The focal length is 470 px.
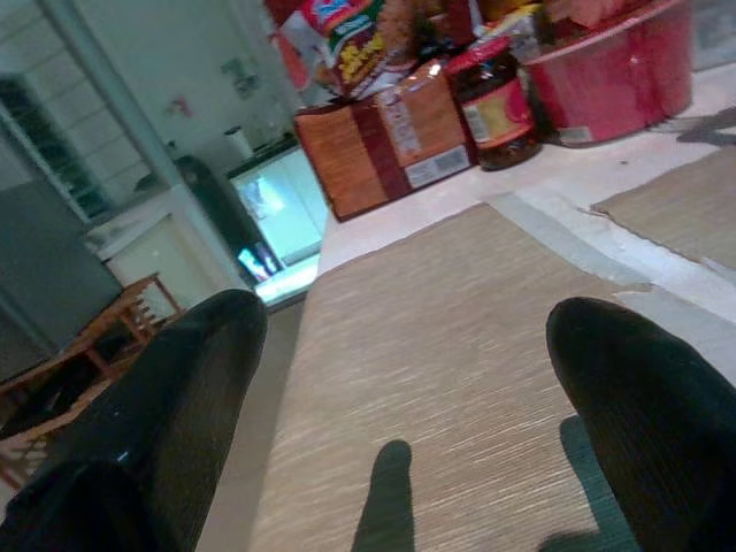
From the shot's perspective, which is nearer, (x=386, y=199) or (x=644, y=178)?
(x=644, y=178)

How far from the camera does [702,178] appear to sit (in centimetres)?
26.5

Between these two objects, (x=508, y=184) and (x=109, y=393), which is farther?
(x=508, y=184)

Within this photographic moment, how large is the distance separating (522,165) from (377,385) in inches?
11.30

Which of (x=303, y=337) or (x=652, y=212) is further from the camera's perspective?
(x=303, y=337)

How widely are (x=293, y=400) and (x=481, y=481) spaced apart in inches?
4.98

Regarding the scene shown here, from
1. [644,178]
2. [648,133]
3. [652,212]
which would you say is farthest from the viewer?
[648,133]

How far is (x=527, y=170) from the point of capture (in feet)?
1.349

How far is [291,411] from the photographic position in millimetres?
248

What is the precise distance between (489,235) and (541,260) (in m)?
0.066

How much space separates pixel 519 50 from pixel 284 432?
39.1 centimetres

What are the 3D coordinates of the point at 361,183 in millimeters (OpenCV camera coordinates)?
(-11, -98, 498)

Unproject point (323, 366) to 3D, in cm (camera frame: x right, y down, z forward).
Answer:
(-2.8, 5.3, 27.3)

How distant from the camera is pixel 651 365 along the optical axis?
0.071 m

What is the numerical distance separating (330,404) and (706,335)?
164 mm

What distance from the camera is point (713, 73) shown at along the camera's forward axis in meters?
0.409

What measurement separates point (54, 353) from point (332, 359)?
1.220m

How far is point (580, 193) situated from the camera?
323mm

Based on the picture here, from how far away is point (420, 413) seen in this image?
20.1cm

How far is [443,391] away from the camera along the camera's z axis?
207mm

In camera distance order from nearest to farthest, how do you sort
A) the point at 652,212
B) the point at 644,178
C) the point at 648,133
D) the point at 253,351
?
1. the point at 253,351
2. the point at 652,212
3. the point at 644,178
4. the point at 648,133

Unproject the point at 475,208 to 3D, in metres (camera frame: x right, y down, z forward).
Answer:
(0.085, -0.055, 0.384)

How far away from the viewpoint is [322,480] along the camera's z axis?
194 mm
